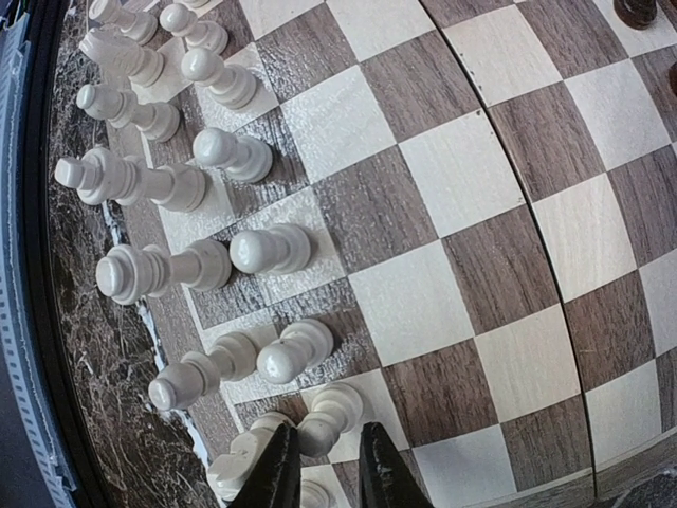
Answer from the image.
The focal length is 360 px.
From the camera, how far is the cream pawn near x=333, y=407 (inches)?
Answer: Estimated at 4.0in.
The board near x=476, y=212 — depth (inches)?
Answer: 3.8in.
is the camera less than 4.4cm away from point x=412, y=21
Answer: no
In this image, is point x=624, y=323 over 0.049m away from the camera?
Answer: yes
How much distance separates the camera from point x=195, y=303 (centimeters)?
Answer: Looks like 12.9cm.
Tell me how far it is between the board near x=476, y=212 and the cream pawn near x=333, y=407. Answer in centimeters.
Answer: They're about 7.0cm apart.
